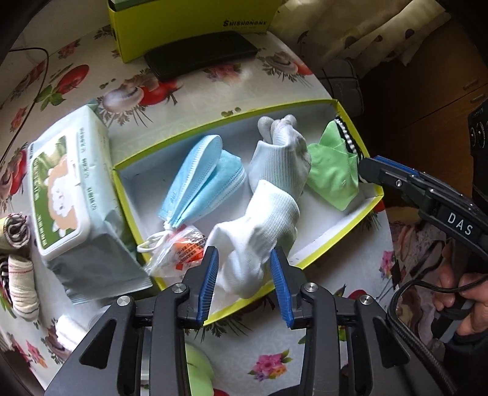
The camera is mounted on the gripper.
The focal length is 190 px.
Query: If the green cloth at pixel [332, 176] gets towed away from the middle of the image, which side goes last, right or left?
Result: left
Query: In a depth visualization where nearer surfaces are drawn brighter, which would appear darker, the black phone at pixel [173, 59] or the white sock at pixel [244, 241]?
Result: the black phone
